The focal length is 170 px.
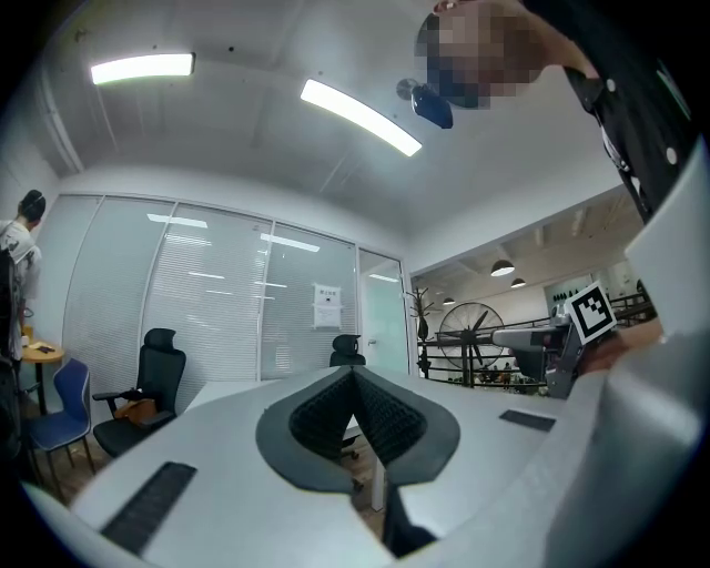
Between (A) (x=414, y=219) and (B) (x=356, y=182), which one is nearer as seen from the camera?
(B) (x=356, y=182)

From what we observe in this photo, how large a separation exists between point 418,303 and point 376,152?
2253 mm

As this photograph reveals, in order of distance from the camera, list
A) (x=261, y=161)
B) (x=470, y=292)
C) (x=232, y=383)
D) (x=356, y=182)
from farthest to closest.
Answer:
(x=470, y=292) → (x=356, y=182) → (x=261, y=161) → (x=232, y=383)

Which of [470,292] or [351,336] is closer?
[351,336]

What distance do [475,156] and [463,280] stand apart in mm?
3651

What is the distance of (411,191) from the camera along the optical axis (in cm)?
272.3

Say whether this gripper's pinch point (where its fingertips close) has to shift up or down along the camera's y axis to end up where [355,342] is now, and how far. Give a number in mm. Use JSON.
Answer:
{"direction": "down", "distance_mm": 395}

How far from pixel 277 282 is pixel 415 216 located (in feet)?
8.501

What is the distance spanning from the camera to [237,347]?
1228 millimetres

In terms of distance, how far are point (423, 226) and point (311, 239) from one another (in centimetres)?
191.9

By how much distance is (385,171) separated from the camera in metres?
2.378

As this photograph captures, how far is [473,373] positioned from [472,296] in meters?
3.742

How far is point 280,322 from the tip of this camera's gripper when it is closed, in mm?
1575

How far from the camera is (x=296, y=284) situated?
167.4cm

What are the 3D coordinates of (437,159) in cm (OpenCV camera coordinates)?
(131.1, -192.5, 206.8)

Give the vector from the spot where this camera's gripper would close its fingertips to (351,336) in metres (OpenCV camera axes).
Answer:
(-0.020, 0.374, 1.199)

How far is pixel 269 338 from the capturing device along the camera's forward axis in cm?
139.5

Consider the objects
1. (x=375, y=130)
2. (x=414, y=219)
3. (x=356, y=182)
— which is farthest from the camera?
(x=414, y=219)

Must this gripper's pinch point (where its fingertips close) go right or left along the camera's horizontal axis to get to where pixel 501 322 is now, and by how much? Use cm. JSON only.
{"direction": "right", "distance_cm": 155.8}

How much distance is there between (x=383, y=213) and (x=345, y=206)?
2.567 feet

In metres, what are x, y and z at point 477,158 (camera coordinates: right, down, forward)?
(1.892, -1.907, 1.825)

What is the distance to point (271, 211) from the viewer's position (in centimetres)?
169.3

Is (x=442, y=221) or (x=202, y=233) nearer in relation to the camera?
(x=202, y=233)

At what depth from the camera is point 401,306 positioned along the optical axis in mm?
2500

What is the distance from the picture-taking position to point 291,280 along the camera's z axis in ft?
5.420

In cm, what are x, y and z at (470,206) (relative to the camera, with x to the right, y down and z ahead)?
(171.9, -111.9, 201.3)

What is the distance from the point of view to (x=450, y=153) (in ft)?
6.320
